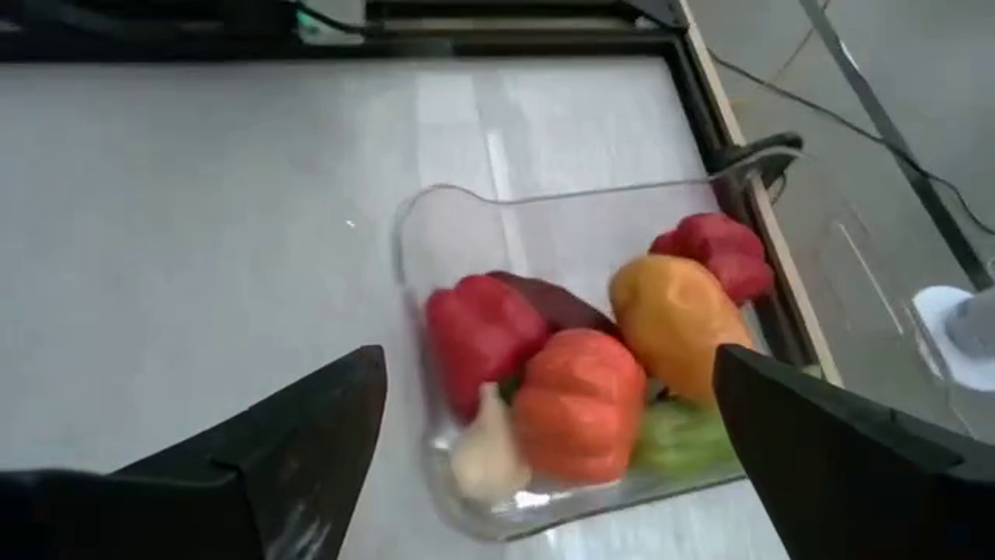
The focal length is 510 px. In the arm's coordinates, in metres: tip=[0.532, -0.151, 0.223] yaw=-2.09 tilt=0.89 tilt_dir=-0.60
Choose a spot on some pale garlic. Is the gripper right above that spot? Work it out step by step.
Pale garlic: pixel (485, 444)
Spot straight below the gripper: (487, 486)
Gap right in the picture ≈ -0.002 m
Gap up in the picture ≈ 0.018 m
Picture right, in the arm's axes = (cos(yaw), sin(yaw)) = (cos(-2.09), sin(-2.09)) = (-0.496, -0.868)
Picture up, in the arm's axes = (-sin(yaw), cos(yaw)) = (0.868, -0.496)
Move = gap right * picture right + gap up * picture up = -0.002 * (-0.496, -0.868) + 0.018 * (0.868, -0.496) = (0.017, -0.007) m
Goal = tip + move = (0.532, -0.151) + (0.017, -0.007) = (0.549, -0.158) m
Length of the move = sqrt(0.017^2 + (-0.007)^2) = 0.018 m
Lined up (within 0.02 m)? 0.018 < 0.02, so yes
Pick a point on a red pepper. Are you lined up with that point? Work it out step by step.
Red pepper: pixel (478, 336)
Spot straight below the gripper: (487, 486)
Gap right in the picture ≈ -0.009 m
Gap up in the picture ≈ 0.068 m
Picture right, in the arm's axes = (cos(yaw), sin(yaw)) = (cos(-2.09), sin(-2.09)) = (-0.496, -0.868)
Picture up, in the arm's axes = (-sin(yaw), cos(yaw)) = (0.868, -0.496)
Move = gap right * picture right + gap up * picture up = -0.009 * (-0.496, -0.868) + 0.068 * (0.868, -0.496) = (0.063, -0.026) m
Goal = tip + move = (0.532, -0.151) + (0.063, -0.026) = (0.595, -0.177) m
Length of the move = sqrt(0.063^2 + (-0.026)^2) = 0.068 m
Lined up (within 0.02 m)? 0.068 >= 0.02, so no
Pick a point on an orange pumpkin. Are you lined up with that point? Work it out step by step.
Orange pumpkin: pixel (579, 408)
Spot straight below the gripper: (487, 486)
Gap right in the picture ≈ 0.038 m
Gap up in the picture ≈ 0.029 m
Picture right, in the arm's axes = (cos(yaw), sin(yaw)) = (cos(-2.09), sin(-2.09)) = (-0.496, -0.868)
Picture up, in the arm's axes = (-sin(yaw), cos(yaw)) = (0.868, -0.496)
Move = gap right * picture right + gap up * picture up = 0.038 * (-0.496, -0.868) + 0.029 * (0.868, -0.496) = (0.006, -0.047) m
Goal = tip + move = (0.532, -0.151) + (0.006, -0.047) = (0.538, -0.198) m
Length of the move = sqrt(0.006^2 + (-0.047)^2) = 0.047 m
Lined up (within 0.02 m)? 0.047 >= 0.02, so no
